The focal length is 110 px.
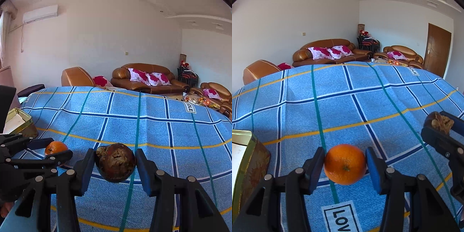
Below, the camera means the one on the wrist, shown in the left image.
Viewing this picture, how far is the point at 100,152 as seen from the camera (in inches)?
4.23

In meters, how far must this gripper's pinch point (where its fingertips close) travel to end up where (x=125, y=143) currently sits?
0.09

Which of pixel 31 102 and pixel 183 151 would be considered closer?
pixel 183 151

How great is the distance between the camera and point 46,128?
0.842ft

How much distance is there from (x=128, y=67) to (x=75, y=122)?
2.54 m

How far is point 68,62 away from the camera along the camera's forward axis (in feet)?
6.73

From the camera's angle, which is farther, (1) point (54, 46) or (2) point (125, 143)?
(1) point (54, 46)

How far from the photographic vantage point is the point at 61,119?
0.28 meters

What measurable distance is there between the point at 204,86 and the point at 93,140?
12.221 feet

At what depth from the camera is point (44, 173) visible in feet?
0.27

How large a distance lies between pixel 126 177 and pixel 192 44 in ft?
15.37

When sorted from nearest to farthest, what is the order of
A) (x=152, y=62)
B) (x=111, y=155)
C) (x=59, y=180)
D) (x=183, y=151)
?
(x=59, y=180)
(x=111, y=155)
(x=183, y=151)
(x=152, y=62)

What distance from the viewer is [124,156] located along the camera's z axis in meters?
0.10

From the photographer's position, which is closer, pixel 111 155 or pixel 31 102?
pixel 111 155

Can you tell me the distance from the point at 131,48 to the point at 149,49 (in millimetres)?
645

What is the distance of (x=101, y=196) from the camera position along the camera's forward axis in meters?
0.12

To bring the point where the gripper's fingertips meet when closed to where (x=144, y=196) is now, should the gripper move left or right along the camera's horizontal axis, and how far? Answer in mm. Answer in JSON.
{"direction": "right", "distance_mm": 41}

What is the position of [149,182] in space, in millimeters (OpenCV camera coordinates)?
(23, 45, 62)

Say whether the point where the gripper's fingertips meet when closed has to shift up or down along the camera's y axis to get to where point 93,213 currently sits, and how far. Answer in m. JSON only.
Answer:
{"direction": "down", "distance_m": 0.081}

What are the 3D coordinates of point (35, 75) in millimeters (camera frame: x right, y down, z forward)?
(-1750, -929, 1800)

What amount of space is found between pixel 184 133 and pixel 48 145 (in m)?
0.28

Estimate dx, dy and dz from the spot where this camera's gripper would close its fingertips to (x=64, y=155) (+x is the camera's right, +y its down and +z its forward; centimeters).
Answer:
(-7.7, 1.5, 1.8)

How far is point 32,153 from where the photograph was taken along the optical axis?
178 millimetres

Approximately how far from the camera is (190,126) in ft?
0.76

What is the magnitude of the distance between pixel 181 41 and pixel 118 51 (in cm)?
291.6

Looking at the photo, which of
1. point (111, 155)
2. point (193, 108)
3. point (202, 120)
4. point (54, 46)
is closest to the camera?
point (111, 155)

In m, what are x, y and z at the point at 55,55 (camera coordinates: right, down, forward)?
(-1.277, -1.330, 1.830)
